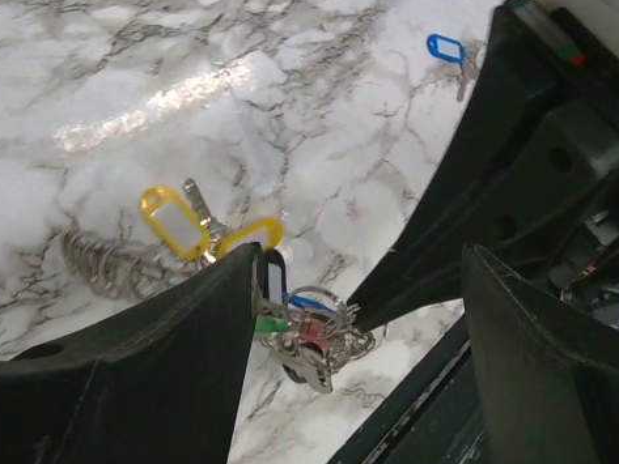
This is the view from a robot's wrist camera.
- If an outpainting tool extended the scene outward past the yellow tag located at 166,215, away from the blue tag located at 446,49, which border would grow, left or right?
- left
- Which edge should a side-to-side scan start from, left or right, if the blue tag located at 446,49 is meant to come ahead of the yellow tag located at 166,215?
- right
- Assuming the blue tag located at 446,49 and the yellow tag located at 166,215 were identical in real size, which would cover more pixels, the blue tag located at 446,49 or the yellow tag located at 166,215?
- the yellow tag
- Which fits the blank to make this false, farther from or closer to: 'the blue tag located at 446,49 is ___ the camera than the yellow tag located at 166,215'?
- closer to
